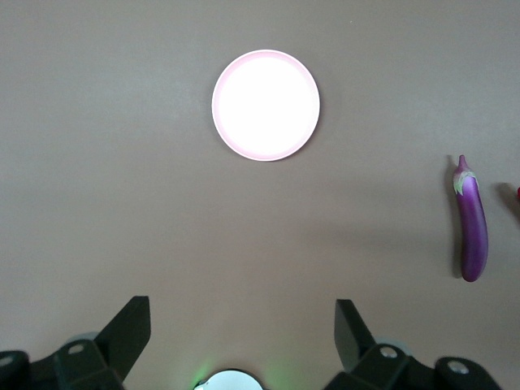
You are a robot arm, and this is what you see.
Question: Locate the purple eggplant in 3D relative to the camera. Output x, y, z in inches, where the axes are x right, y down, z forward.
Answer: 15.5, 2.2, 22.8

